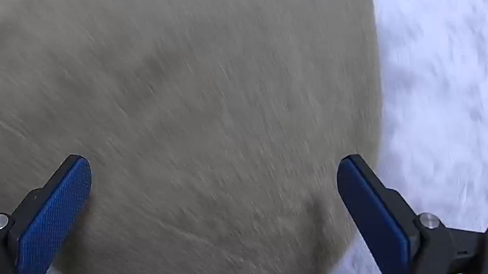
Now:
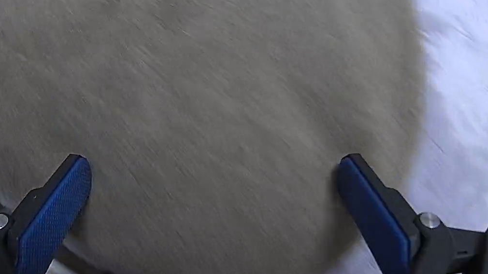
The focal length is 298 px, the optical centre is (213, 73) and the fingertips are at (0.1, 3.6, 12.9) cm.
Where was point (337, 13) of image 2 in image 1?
[292, 83]
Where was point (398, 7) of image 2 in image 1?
[360, 69]
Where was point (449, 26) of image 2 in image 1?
[418, 78]
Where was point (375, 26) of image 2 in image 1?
[332, 92]
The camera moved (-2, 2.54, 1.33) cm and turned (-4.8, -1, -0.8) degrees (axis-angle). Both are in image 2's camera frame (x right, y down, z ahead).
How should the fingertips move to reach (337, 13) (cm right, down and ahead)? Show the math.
Same point in image 1: (292, 83)
Lens distortion: too large to triangulate
Estimated depth ≈ 14.7 cm
Right of the camera ≈ 6.6 cm
Down from the camera ≈ -3.2 cm
From the fingertips = (right, down, depth) - fingertips = (6.6, -3.2, 14.7) - (0.1, 3.6, 12.9) = (6.5, -6.8, 1.8) cm
Is that point where the fingertips would close? no
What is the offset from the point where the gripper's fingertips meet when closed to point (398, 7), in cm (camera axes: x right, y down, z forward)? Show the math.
Same point in image 1: (360, 69)
Lens distortion: too large to triangulate
Estimated depth ≈ 16.3 cm
Right of the camera ≈ 12.1 cm
Down from the camera ≈ -4.3 cm
From the fingertips = (right, down, depth) - fingertips = (12.1, -4.3, 16.3) - (0.1, 3.6, 12.9) = (12.0, -7.9, 3.4) cm
Is that point where the fingertips would close? no
